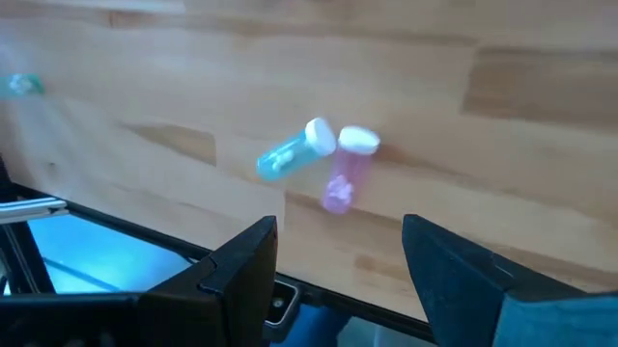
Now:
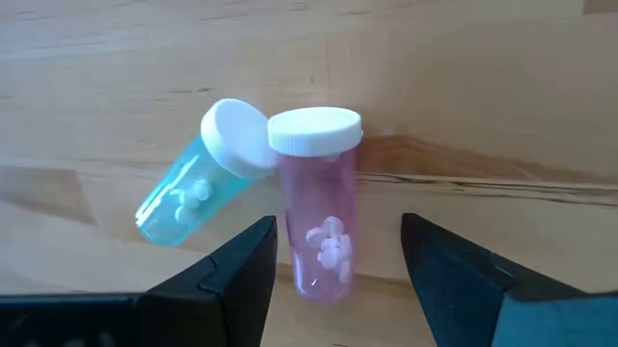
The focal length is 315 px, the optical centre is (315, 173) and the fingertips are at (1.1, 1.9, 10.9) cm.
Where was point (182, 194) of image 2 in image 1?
[278, 156]
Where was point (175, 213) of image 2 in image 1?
[272, 166]
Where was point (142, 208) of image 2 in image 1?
[257, 160]
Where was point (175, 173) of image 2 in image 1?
[280, 146]
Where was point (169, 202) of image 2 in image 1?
[271, 160]
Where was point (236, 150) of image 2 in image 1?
[320, 142]
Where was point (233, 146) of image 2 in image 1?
[320, 140]
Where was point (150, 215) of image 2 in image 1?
[262, 164]
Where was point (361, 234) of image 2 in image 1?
[364, 188]
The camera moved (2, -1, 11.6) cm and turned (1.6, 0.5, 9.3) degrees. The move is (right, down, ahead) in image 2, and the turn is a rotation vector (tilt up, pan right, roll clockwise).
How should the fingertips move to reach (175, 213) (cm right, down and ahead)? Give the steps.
Same point in image 1: (272, 166)
Lens distortion: small
Corrected for the turn = (272, 166) rotated by (-1.6, -0.5, -9.3) degrees = (269, 182)
Shift in x = 269 - 175 = 94 px
Pixels from centre = 269 - 315 = -46 px
Depth = (focal length * move right - pixels from centre * move ahead) / shift = (315 * 2 - (-46) * 11.6) / 94 = (630 - (-533.6)) / 94 = 1163.6 / 94 = 12.4 cm
Right of the camera = (x - centre x) * depth / focal length = (175 - 315) * 12.4 / 315 = -5.5 cm
Down from the camera = (y - centre y) * depth / focal length = (213 - 173) * 12.4 / 315 = 1.6 cm
From the fingertips = (right, down, depth) - fingertips = (-5.5, 1.6, 12.4) - (1.1, 1.9, 10.9) = (-6.6, -0.3, 1.5) cm
If I closed now, would that point be between the fingertips? no
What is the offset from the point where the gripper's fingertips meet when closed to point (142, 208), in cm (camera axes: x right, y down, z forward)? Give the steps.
Same point in image 1: (257, 160)
Lens distortion: small
Corrected for the turn = (257, 160) rotated by (-1.6, -0.5, -9.3) degrees = (254, 179)
Shift in x = 254 - 142 = 112 px
Pixels from centre = 254 - 315 = -61 px
Depth = (focal length * move right - pixels from centre * move ahead) / shift = (315 * 2 - (-61) * 11.6) / 112 = (630 - (-707.6)) / 112 = 1337.6 / 112 = 11.9 cm
Right of the camera = (x - centre x) * depth / focal length = (142 - 315) * 11.9 / 315 = -6.5 cm
Down from the camera = (y - centre y) * depth / focal length = (208 - 173) * 11.9 / 315 = 1.3 cm
From the fingertips = (right, down, depth) - fingertips = (-6.5, 1.3, 11.9) - (1.1, 1.9, 10.9) = (-7.6, -0.6, 1.0) cm
If I closed now, would that point be between the fingertips? no
